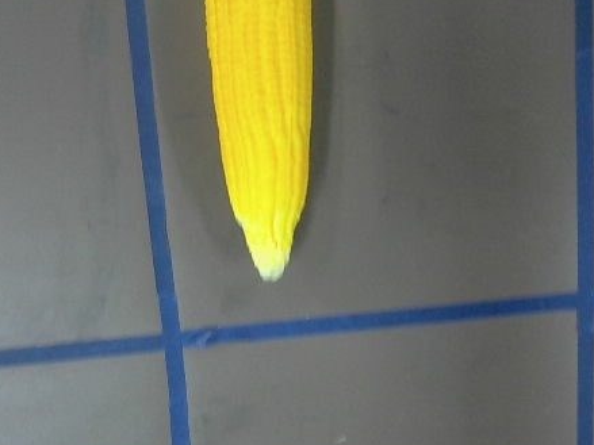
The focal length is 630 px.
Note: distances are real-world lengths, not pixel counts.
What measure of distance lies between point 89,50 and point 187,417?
0.683 feet

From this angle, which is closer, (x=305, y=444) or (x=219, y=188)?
(x=219, y=188)

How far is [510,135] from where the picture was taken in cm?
35.6

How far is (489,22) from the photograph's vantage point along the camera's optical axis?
0.345 m

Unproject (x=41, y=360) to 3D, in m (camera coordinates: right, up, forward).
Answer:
(-0.142, -0.077, 0.338)

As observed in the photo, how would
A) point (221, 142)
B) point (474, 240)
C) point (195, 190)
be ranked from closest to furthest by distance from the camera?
point (221, 142)
point (195, 190)
point (474, 240)

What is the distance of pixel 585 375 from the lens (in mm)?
383

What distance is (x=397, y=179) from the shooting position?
0.351 metres

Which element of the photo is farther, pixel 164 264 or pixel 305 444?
pixel 305 444

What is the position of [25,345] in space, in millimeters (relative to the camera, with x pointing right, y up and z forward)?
(-150, -68, 336)

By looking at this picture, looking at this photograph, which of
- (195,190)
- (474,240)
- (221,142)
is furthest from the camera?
(474,240)

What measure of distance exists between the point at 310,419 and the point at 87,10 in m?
0.256

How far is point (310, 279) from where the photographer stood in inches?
13.89

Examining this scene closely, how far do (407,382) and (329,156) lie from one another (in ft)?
0.458

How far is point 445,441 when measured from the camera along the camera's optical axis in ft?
1.238

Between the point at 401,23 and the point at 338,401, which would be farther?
the point at 338,401

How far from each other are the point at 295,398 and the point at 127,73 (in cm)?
20.3

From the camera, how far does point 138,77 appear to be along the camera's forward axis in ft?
1.067

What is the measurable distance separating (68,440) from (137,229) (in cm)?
12.9

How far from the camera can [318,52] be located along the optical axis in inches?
13.26

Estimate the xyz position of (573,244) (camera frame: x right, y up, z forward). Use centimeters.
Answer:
(15.7, -1.3, 37.0)

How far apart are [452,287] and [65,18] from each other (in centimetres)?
25.5

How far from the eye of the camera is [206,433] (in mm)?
357
